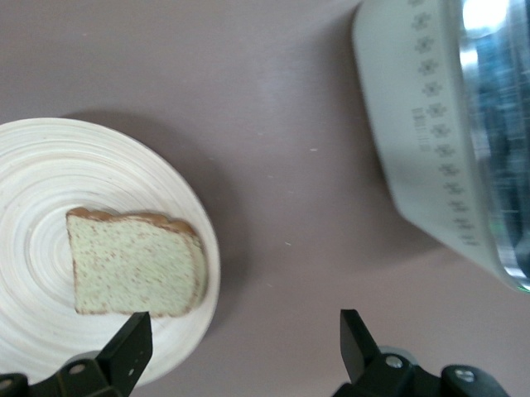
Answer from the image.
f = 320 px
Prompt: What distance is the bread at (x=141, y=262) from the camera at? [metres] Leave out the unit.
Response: 0.337

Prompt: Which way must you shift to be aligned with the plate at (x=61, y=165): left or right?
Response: left

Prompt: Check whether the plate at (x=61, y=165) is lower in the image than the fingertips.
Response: no

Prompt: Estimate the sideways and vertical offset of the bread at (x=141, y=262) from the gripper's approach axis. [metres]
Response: left 0.120; down 0.027

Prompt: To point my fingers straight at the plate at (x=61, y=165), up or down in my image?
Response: up

